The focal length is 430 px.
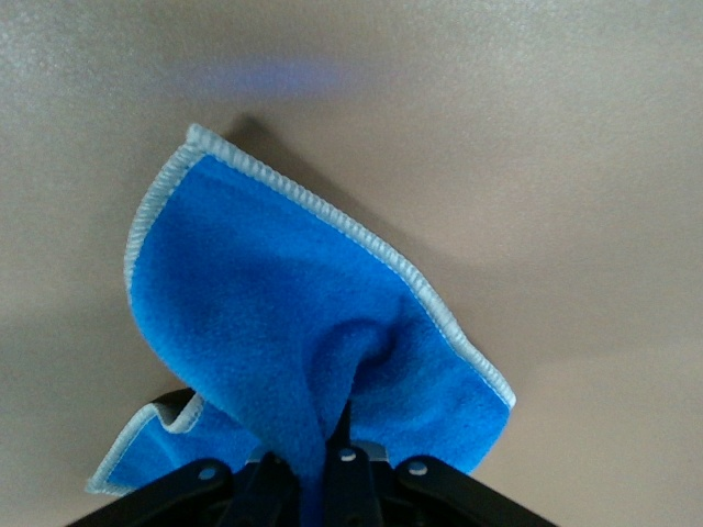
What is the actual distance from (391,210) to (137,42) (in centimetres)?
8.6

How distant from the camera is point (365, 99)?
0.122 meters

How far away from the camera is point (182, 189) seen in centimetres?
12.8

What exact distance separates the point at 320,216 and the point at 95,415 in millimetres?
143

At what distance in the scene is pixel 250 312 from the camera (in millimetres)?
128

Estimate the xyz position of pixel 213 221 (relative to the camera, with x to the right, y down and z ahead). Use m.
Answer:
(-0.043, -0.013, 0.129)

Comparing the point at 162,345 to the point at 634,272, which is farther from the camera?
the point at 634,272

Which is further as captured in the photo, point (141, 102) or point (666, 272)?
point (666, 272)

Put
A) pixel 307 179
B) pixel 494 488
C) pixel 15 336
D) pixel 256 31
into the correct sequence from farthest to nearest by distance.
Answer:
pixel 494 488 > pixel 15 336 > pixel 307 179 > pixel 256 31

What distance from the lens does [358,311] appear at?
0.473ft

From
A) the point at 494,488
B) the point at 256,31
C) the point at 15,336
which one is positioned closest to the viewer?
the point at 256,31

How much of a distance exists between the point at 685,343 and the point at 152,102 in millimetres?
213

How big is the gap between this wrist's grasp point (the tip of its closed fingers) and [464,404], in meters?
0.055

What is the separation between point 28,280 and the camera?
0.496 ft

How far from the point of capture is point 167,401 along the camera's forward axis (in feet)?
0.577

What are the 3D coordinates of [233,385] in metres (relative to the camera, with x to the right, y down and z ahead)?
(-0.034, 0.034, 0.121)

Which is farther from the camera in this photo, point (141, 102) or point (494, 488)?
point (494, 488)

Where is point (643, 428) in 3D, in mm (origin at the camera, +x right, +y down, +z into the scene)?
(135, 76, 196)

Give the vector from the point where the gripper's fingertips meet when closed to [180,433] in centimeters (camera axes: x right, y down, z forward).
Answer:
(-5.8, 0.7, 0.4)

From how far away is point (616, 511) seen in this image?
0.230m

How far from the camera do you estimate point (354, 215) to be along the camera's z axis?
0.459ft

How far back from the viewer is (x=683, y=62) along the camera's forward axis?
118mm

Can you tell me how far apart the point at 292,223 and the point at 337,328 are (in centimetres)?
3.8

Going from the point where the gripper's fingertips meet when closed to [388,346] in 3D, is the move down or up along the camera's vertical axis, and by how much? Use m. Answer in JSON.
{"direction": "up", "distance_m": 0.031}

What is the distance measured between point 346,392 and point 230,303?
0.048 metres

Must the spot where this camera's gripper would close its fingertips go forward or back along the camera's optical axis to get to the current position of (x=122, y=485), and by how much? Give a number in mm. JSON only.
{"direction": "forward", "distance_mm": 33}

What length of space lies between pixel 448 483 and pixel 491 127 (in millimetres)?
99
